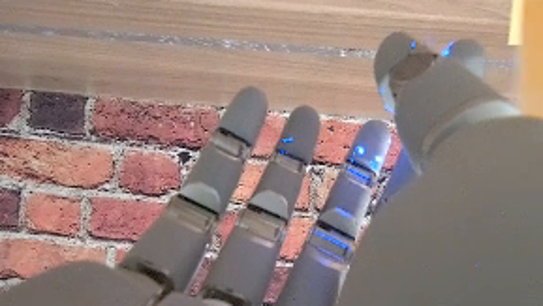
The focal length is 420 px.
Farther one, the point at 294,51 or the point at 27,98? Reply in plain English.
The more distant is the point at 27,98.

How far would I have to move to get from the point at 40,107 to the point at 27,98 in a straight line (centimeters)? Roughly is fine. Reply in plain English.
roughly 2 centimeters

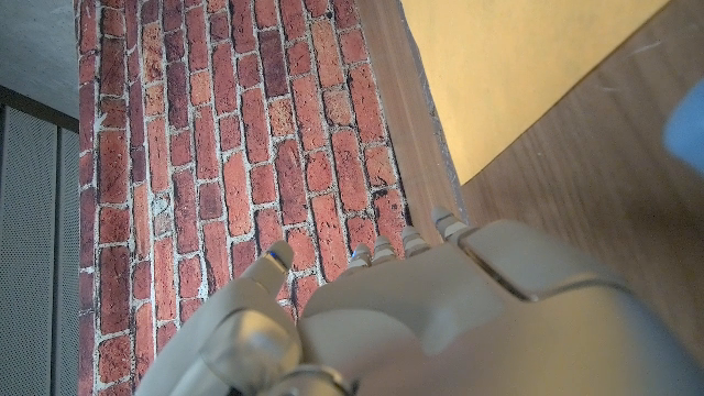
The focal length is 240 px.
Farther one, the point at 57,146 or the point at 156,162? Reply in plain English.
The more distant is the point at 57,146.

How far would I have to move to get from the point at 487,127 to the point at 70,130 in a straight line (centimeters)? Roughly is fine. Reply in plain English.
roughly 179 centimeters

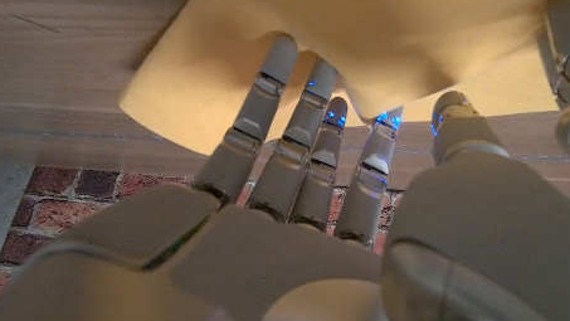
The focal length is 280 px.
Farther one, the point at 230,71 or the point at 188,219? Reply in plain English.
The more distant is the point at 230,71.

How far would I have to move to get from the point at 184,5 to the point at 188,219 in a straight line (centimeters)? Roughly is fine. Reply in plain English.
roughly 10 centimeters

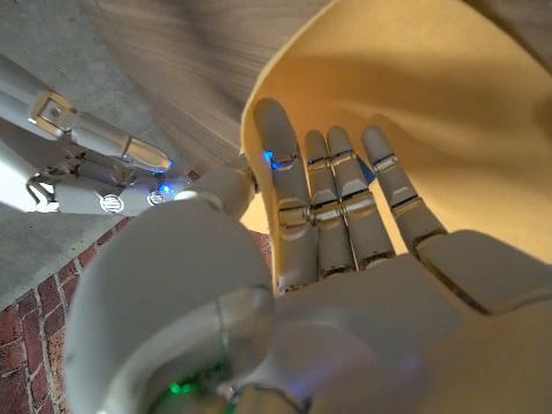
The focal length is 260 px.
Farther one, the point at 384,97 or the point at 398,177? Reply in plain English.
The more distant is the point at 384,97.

How far would I have to move to get from the point at 384,97 to the point at 523,89 in a straight line (centimeters)? Roughly is fine. Reply in plain English.
roughly 6 centimeters

